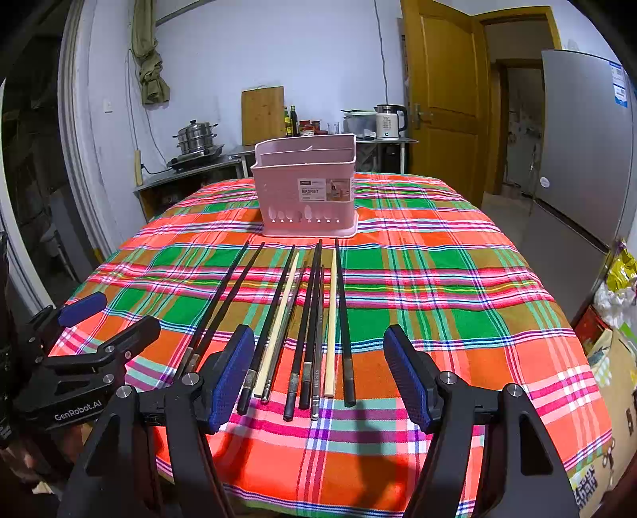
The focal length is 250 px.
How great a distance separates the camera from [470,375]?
15.2 cm

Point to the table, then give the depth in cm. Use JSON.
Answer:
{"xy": [458, 279], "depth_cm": 24.9}

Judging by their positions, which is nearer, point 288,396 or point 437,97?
point 288,396

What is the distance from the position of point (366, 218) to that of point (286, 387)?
300 mm

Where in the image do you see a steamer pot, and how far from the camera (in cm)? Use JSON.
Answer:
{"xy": [197, 138], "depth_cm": 126.5}

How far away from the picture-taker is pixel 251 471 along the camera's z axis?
112mm

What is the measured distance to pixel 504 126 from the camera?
211.7 cm

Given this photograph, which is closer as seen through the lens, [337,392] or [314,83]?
[337,392]

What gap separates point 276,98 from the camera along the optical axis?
142.9 cm

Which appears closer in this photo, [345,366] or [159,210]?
[345,366]

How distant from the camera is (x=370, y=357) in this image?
0.18m

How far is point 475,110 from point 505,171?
5.942ft

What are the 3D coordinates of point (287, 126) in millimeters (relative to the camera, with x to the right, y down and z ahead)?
(-212, -1023, 1570)

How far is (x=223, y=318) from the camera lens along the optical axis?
0.23 m

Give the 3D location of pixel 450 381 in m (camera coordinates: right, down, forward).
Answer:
(0.047, 0.040, 0.070)

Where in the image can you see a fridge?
(585, 140)

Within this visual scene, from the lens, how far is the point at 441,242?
1.029 feet

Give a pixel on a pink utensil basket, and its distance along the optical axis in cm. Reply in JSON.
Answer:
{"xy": [307, 187], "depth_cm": 32.3}

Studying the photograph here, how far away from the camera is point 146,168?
1.31 meters

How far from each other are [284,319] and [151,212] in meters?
1.64

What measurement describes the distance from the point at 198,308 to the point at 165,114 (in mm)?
1934

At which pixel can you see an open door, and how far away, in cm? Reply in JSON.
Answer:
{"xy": [442, 92], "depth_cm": 125.1}
